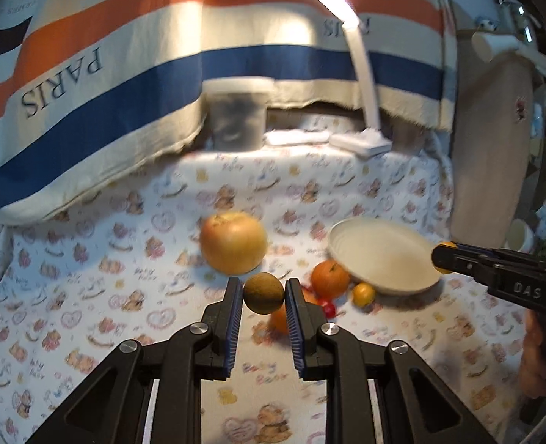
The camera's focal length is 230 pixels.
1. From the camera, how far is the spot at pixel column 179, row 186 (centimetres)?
29.5 cm
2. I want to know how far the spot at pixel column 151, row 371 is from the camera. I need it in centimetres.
6.0 cm
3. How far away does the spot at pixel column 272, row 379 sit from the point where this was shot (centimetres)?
17.6 cm
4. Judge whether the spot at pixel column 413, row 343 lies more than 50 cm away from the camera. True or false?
false
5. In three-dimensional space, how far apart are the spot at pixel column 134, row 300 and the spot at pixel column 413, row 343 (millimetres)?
338 mm
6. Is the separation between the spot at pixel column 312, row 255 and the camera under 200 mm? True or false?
false
